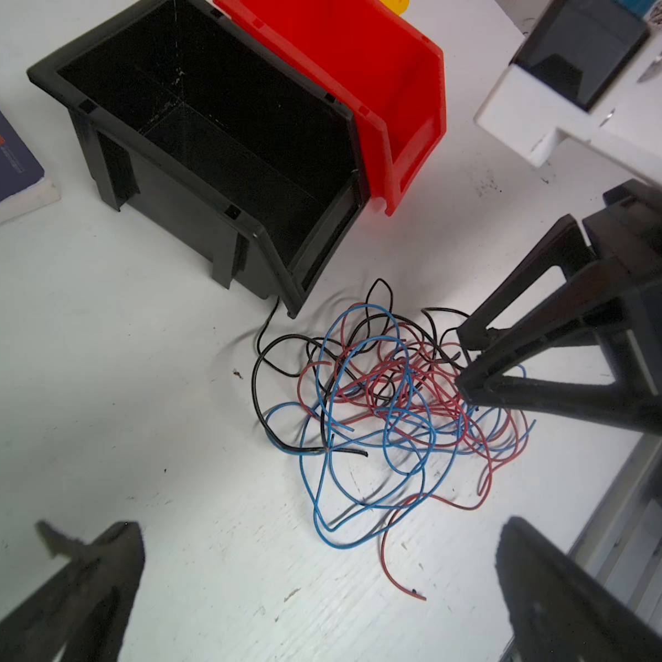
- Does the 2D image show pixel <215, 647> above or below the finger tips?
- Below
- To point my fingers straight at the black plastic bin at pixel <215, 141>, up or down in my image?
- Up
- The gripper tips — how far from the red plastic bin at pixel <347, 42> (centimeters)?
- 36.6cm
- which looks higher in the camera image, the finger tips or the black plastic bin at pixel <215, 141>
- The black plastic bin at pixel <215, 141>
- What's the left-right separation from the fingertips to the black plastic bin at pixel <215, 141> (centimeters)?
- Left by 8.4cm
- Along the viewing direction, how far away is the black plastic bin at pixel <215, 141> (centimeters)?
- 29.7cm
